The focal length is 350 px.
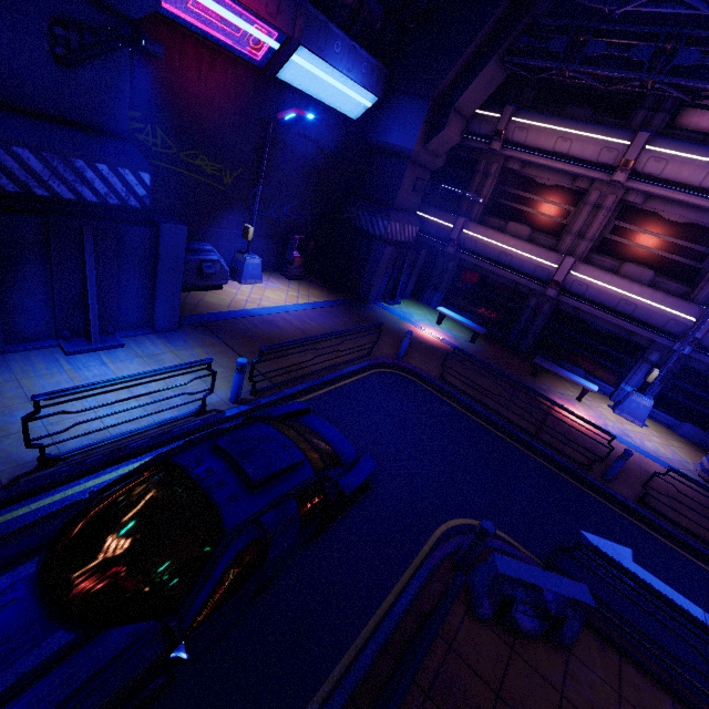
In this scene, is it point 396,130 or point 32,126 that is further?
point 396,130

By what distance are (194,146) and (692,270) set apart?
18.3m

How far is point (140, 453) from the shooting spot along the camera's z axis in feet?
19.8

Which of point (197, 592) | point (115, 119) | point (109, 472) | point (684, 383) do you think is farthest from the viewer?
point (684, 383)

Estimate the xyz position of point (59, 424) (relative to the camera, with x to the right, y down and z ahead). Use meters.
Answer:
(-4.90, 1.17, 5.88)

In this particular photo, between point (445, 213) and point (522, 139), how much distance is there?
4190 mm

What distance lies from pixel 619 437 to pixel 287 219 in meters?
15.2

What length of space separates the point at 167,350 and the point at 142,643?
6646 mm

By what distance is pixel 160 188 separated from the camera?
36.1ft

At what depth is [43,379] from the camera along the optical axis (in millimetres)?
6613

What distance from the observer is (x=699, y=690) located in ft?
16.3

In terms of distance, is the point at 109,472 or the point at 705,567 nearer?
the point at 109,472

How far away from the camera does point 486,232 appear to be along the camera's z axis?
16.4 m

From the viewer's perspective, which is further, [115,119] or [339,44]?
[339,44]

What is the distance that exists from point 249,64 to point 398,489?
42.7 ft

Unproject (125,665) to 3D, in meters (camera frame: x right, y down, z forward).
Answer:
(-1.91, 2.60, 2.96)

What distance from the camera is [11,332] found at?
6902 mm

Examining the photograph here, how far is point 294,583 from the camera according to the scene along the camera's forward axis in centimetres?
505

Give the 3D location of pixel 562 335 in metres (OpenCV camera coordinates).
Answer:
(9.61, -0.90, 16.41)

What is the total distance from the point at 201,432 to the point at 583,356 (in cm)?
1625

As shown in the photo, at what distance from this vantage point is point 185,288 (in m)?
11.6

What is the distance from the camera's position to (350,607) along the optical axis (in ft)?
16.4

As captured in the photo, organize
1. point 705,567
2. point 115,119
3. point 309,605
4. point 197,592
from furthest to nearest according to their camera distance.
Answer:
point 705,567 → point 115,119 → point 309,605 → point 197,592
